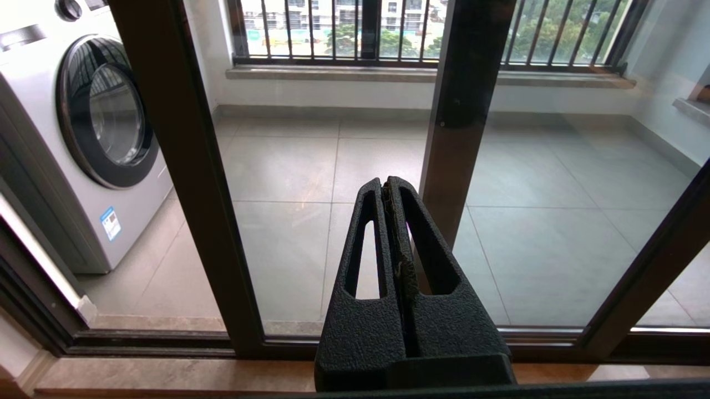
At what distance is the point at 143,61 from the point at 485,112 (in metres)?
0.510

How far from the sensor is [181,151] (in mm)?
591

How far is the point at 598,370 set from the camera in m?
1.019

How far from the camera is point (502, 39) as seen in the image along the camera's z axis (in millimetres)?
497

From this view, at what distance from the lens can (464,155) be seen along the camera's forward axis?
62.5 centimetres

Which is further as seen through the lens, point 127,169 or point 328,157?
point 127,169

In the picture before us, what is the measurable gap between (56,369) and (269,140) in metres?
0.921

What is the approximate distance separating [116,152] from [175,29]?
916mm

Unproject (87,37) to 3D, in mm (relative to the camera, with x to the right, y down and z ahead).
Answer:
(-777, -464, 1041)

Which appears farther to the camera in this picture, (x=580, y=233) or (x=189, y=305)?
(x=189, y=305)

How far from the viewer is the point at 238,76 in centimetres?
53.2

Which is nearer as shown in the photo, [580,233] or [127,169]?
[580,233]

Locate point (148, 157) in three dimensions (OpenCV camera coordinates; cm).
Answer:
(-76.9, -14.9, 133.7)

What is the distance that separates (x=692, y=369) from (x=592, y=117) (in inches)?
39.76

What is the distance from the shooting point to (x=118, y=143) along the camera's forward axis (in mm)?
1228

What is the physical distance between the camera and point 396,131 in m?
0.590

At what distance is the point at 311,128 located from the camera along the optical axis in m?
0.584
